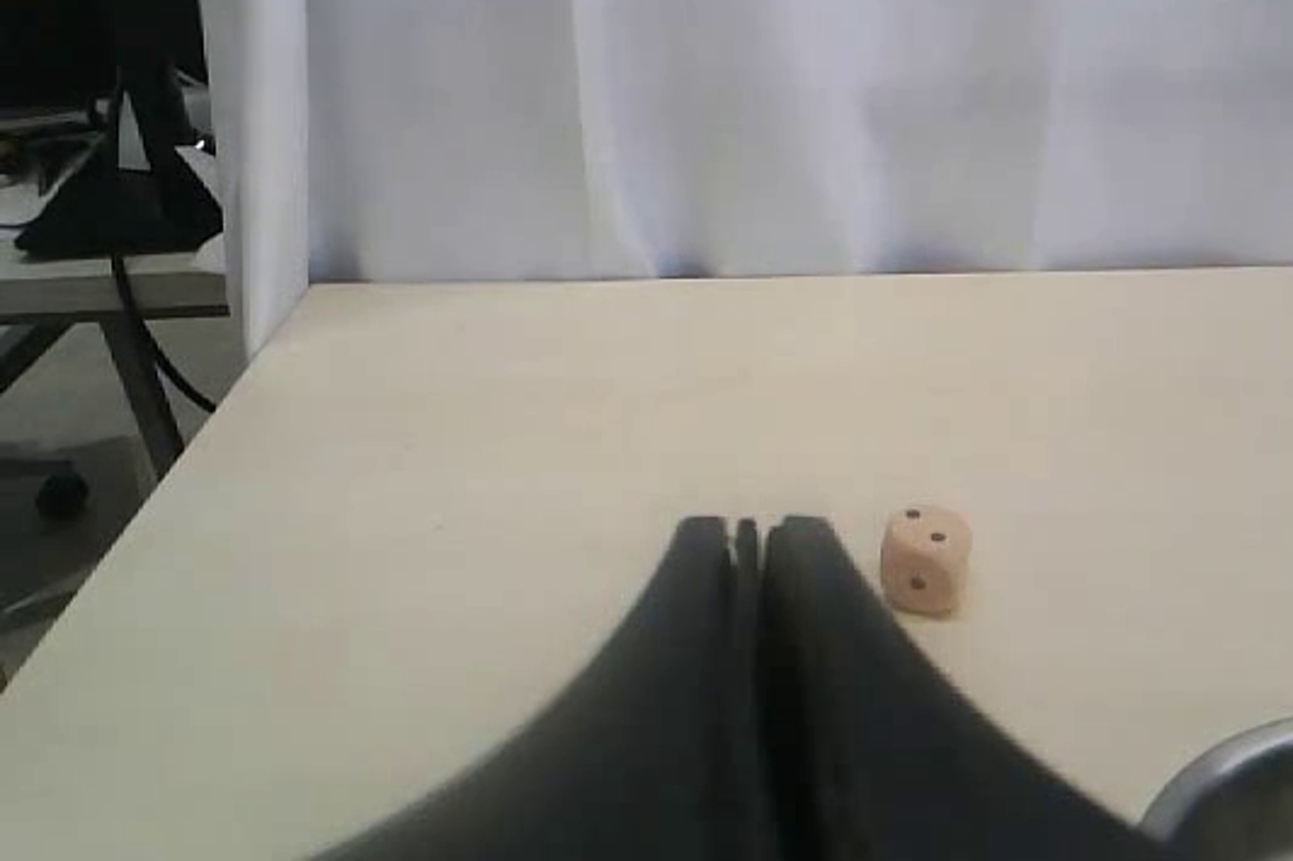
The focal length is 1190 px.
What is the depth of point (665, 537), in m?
0.479
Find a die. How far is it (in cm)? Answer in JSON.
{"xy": [925, 559], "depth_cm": 42.3}
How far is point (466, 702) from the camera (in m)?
0.402
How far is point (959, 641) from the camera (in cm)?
42.5
